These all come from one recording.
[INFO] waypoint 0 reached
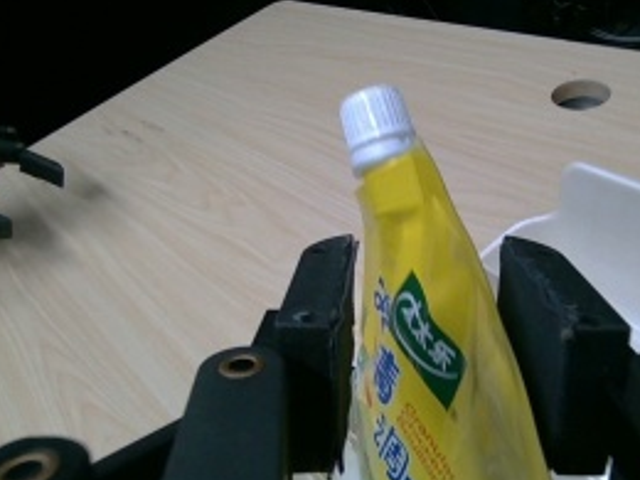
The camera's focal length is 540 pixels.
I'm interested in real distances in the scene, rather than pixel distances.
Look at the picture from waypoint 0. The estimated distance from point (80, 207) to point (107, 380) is 24.4 cm.
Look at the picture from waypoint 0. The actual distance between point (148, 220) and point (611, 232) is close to 39.4 cm.
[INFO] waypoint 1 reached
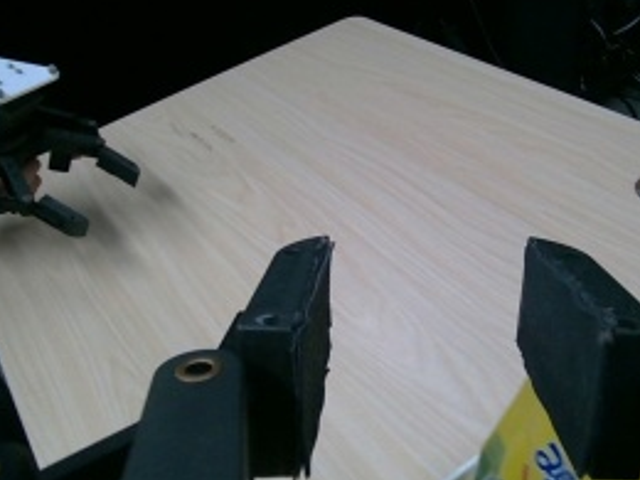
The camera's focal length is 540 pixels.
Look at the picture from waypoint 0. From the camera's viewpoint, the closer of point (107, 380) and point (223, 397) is point (223, 397).
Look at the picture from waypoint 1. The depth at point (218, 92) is 72.4 cm.
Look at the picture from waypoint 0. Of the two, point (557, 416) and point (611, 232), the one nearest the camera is point (557, 416).
